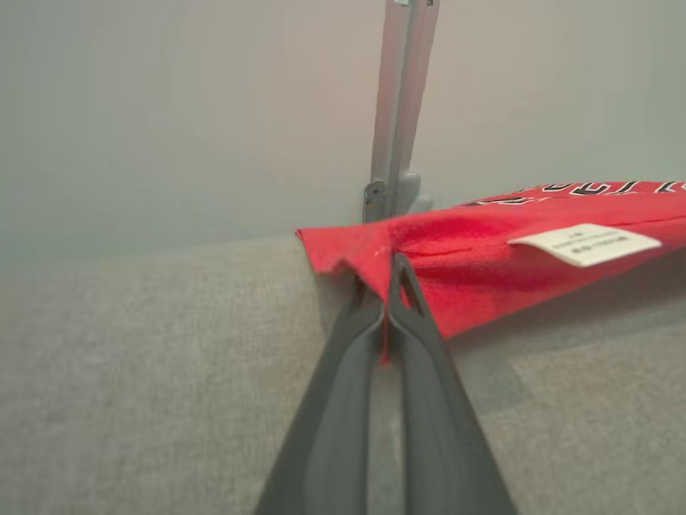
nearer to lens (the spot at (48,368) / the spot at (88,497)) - the spot at (88,497)
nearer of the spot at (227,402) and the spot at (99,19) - the spot at (227,402)
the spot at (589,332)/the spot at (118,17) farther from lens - the spot at (118,17)
